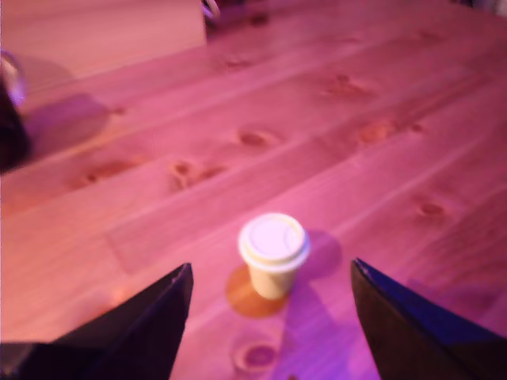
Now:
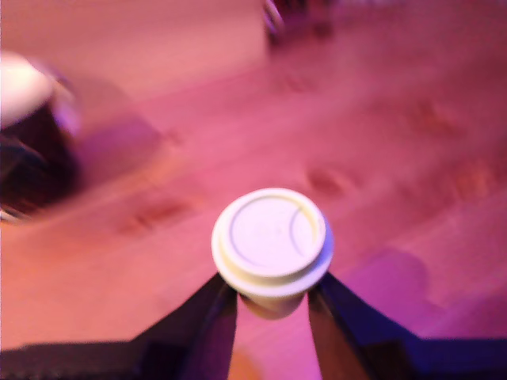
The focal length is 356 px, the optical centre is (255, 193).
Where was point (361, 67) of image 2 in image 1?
[291, 48]
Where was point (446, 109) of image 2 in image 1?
[360, 78]
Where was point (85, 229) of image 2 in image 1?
[38, 187]
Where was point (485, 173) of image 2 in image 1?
[387, 125]
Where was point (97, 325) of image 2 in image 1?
[50, 258]
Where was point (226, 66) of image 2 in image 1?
[169, 51]
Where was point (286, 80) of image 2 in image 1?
[224, 60]
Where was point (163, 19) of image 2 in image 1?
[106, 8]
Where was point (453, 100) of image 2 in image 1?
[367, 71]
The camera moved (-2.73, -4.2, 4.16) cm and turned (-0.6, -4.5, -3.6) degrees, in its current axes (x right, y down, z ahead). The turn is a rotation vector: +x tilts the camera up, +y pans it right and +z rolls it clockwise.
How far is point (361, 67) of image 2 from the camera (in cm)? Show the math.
Same point in image 1: (291, 48)
Lens distortion: small
With the camera's turn undone = (291, 48) rotated by (0.6, 4.5, 3.6) degrees = (329, 45)
Disparity in x = 329 - 361 = -32 px
Pixels from centre = 329 - 255 = 74 px
Depth = (focal length * move right - pixels from centre * move ahead) / disparity = (356 * (-2.73) - 74 * 4.16) / (-32) = (-971.88 - 307.84) / (-32) = -1279.72 / (-32) = 40.0 cm
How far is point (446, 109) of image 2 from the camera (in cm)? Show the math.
Same point in image 1: (360, 78)
Lens distortion: small
With the camera's turn undone = (360, 78) rotated by (0.6, 4.5, 3.6) degrees = (399, 79)
Disparity in x = 399 - 446 = -47 px
Pixels from centre = 399 - 255 = 144 px
Depth = (focal length * move right - pixels from centre * move ahead) / disparity = (356 * (-2.73) - 144 * 4.16) / (-47) = (-971.88 - 599.04) / (-47) = -1570.92 / (-47) = 33.4 cm
